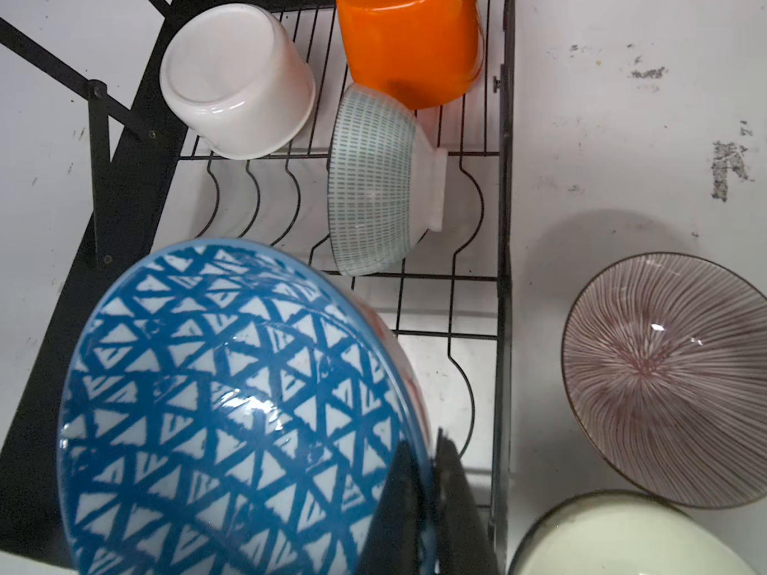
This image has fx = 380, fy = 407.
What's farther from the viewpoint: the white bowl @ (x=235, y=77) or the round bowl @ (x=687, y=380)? The white bowl
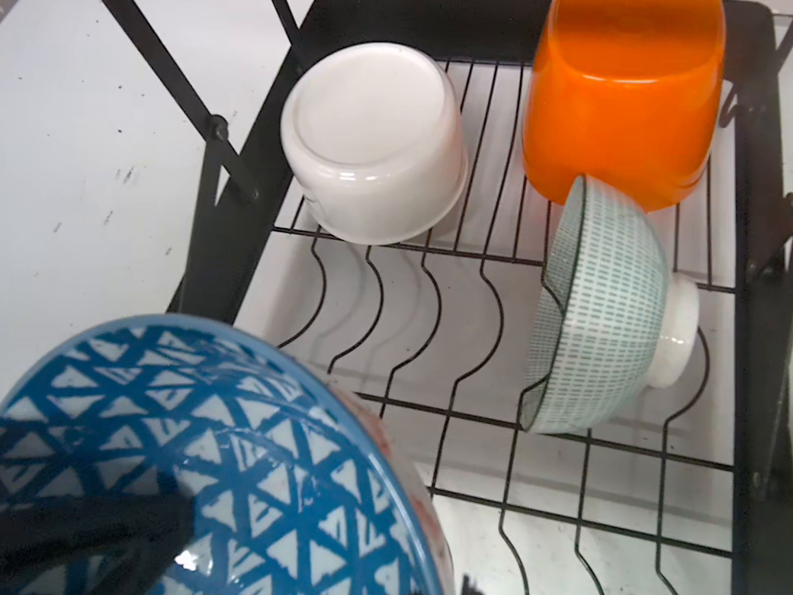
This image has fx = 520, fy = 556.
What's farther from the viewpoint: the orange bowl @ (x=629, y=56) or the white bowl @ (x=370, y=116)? The white bowl
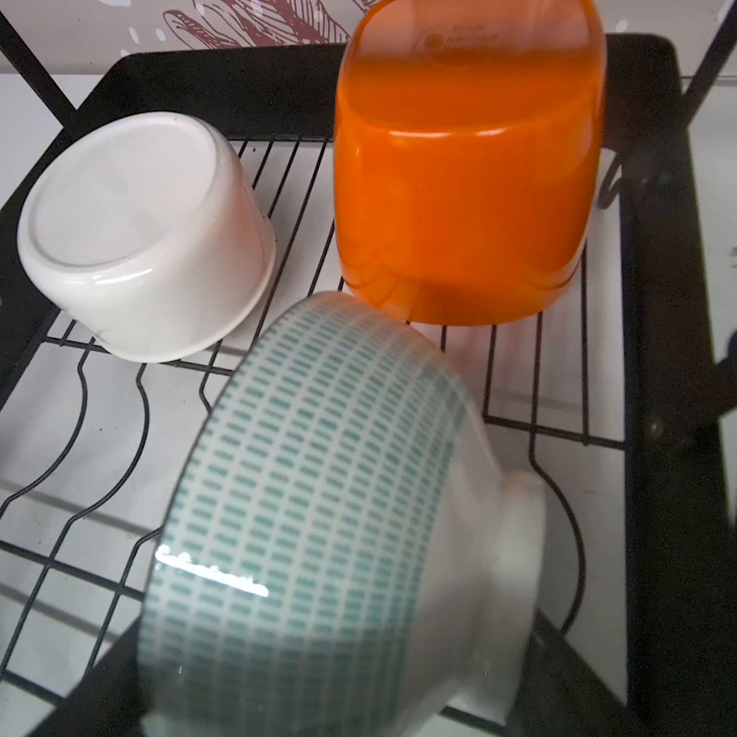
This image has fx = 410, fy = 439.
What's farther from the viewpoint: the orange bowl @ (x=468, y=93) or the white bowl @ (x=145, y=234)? The white bowl
